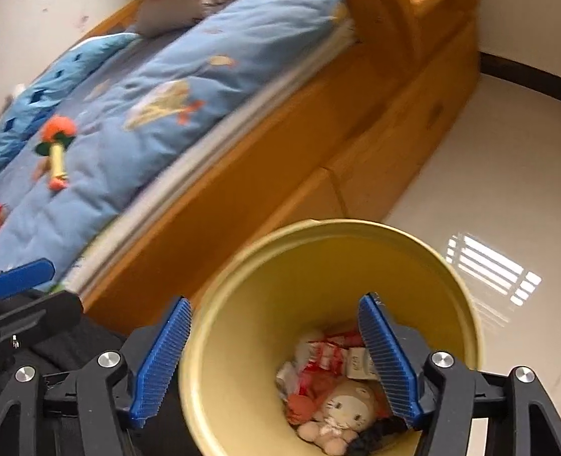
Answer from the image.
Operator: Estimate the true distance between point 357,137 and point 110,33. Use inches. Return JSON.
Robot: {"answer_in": 55.3}
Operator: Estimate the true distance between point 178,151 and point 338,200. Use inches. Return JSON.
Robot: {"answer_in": 9.9}
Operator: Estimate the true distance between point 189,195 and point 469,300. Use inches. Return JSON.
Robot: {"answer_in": 11.6}
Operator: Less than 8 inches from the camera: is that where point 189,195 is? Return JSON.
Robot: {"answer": false}
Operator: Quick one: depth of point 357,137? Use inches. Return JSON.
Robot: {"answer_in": 17.3}
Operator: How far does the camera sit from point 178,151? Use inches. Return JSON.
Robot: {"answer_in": 12.8}
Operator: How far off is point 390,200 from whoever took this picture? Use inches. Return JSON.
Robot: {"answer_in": 23.3}
